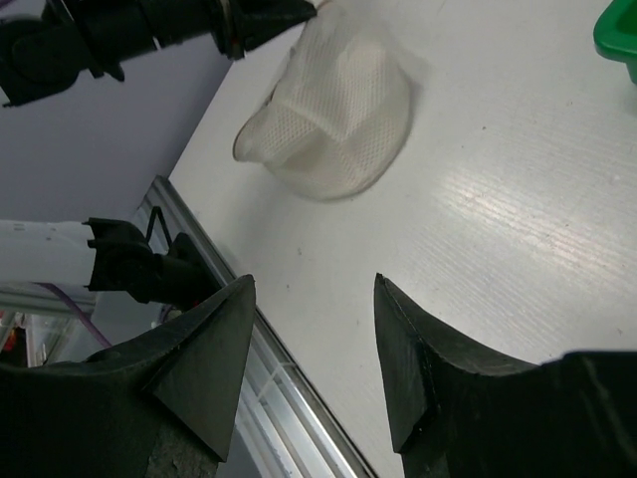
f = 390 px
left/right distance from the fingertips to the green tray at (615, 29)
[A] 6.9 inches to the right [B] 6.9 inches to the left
A
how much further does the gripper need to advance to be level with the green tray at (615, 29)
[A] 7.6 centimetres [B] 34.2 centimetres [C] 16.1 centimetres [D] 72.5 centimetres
C
